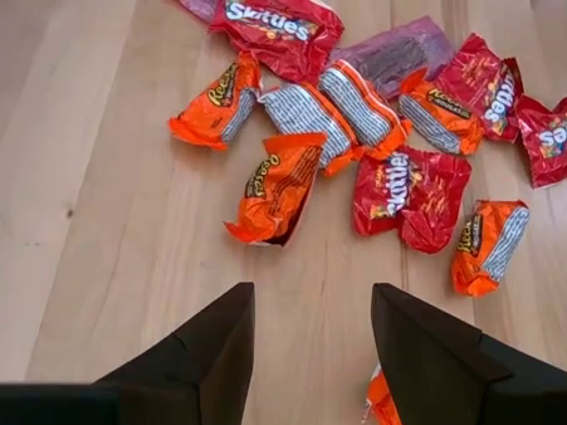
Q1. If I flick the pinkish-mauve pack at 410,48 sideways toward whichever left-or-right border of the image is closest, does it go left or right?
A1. Right.

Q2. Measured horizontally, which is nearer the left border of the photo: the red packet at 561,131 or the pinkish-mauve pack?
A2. The pinkish-mauve pack.

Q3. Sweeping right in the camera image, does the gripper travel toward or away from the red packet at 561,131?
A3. Toward.

